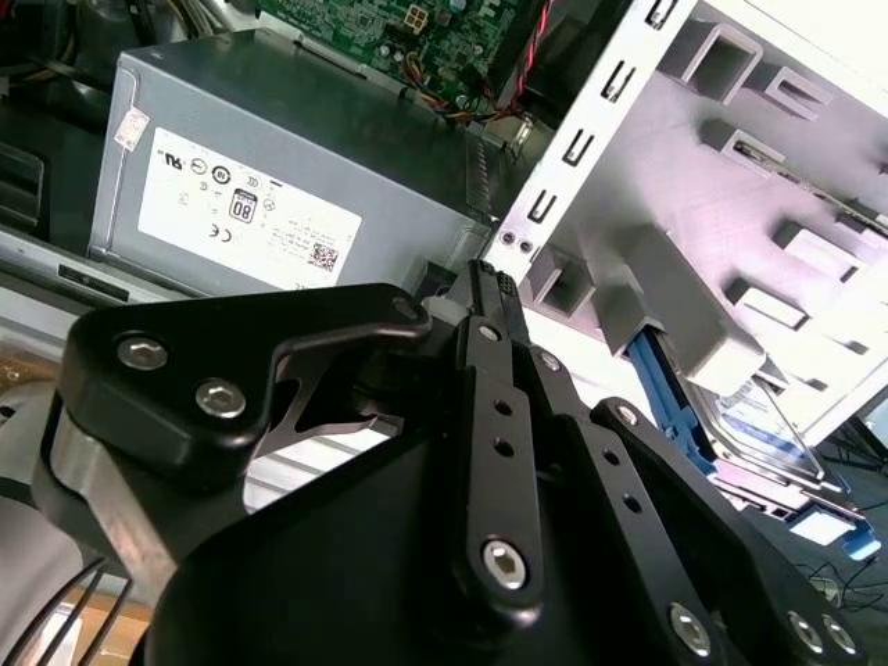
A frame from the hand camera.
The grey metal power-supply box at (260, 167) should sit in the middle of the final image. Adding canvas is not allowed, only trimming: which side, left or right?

right

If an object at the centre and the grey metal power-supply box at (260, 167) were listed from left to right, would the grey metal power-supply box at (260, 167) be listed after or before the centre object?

before

